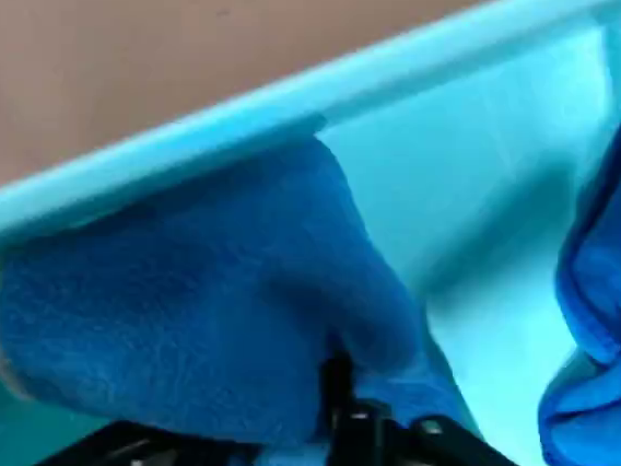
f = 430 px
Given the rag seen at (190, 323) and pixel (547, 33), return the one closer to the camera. It looks like the rag seen at (190, 323) is nearer.
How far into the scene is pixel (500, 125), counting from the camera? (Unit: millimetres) About 144 mm.
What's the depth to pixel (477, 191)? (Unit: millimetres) Depth: 150 mm.
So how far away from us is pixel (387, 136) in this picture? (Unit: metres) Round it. About 0.14 m from the camera.
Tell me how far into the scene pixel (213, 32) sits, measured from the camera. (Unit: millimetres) The depth is 135 mm.
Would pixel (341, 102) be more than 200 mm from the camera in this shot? no
